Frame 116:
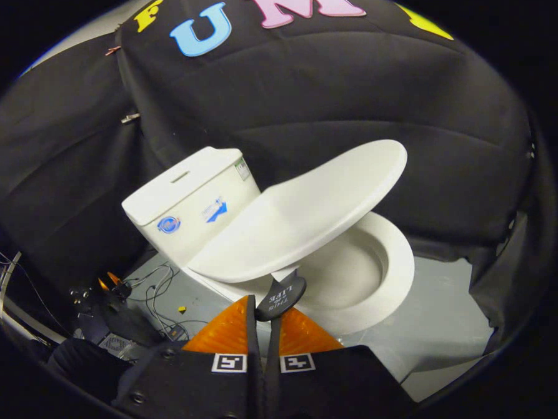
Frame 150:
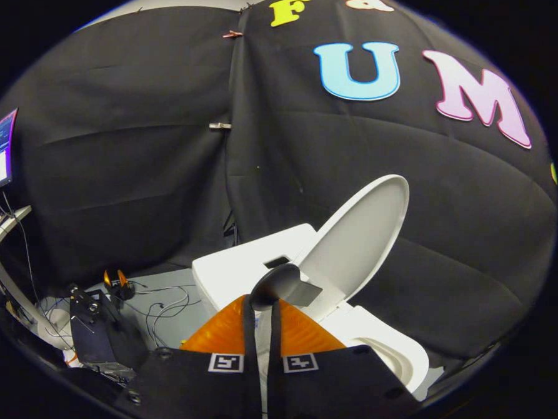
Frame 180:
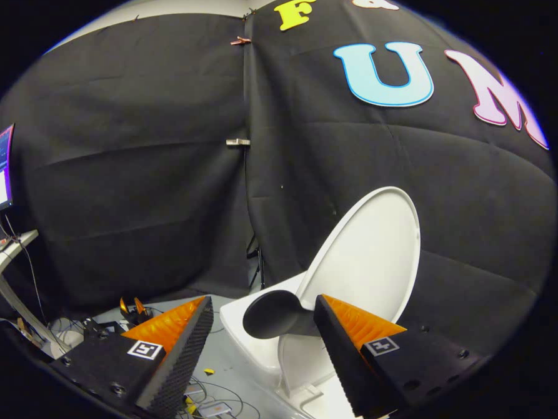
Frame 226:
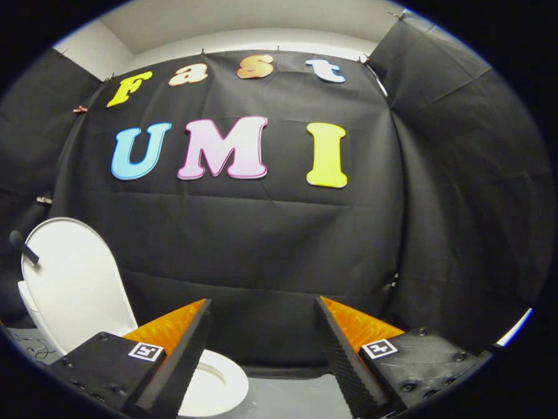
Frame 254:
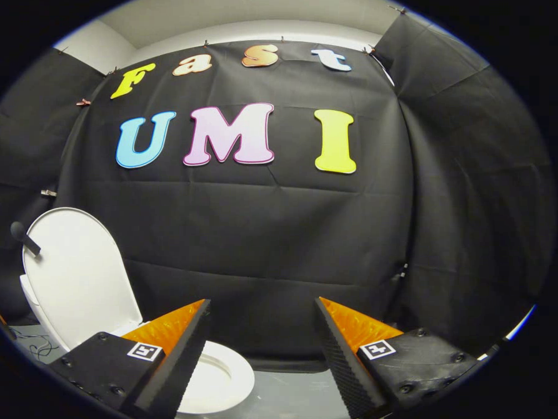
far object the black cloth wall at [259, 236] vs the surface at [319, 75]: the surface at [319, 75]
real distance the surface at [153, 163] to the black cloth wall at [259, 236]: 0.592 m
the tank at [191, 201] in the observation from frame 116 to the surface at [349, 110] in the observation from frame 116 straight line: 0.548 m
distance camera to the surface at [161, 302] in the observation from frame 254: 0.672 m
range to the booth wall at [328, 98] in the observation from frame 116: 0.534 m
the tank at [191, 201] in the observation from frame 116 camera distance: 0.488 m
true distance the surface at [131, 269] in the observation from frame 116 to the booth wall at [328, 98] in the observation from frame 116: 1.603 m
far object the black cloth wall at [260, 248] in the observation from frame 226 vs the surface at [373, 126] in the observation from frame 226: the surface at [373, 126] in the observation from frame 226
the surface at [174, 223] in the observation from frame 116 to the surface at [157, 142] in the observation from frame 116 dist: 0.866 m
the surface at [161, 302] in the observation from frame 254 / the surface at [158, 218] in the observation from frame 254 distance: 0.410 m
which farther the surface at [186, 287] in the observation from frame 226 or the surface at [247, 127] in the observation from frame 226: the surface at [247, 127] in the observation from frame 226
